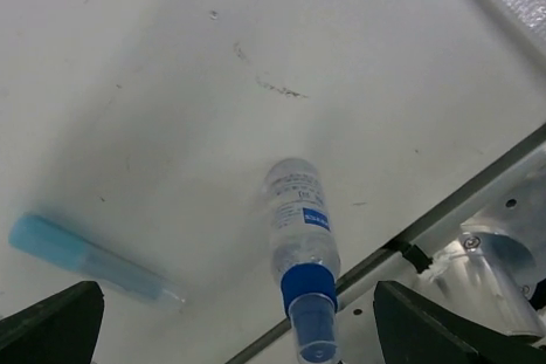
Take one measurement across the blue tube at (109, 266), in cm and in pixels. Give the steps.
Physical span ≈ 11.8 cm
Endpoints: (13, 226), (183, 297)
Span in pixels = sqrt((183 - 13)^2 + (297 - 226)^2) = 184 px
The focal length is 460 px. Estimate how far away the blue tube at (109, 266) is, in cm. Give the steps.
Depth = focal length * physical span / span in pixels = 460 * 11.8 / 184 = 29.5 cm
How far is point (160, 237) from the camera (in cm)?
29.4
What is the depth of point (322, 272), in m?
0.190
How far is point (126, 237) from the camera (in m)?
0.294
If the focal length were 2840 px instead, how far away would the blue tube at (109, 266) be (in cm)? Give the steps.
Depth = focal length * physical span / span in pixels = 2840 * 11.8 / 184 = 182.1 cm
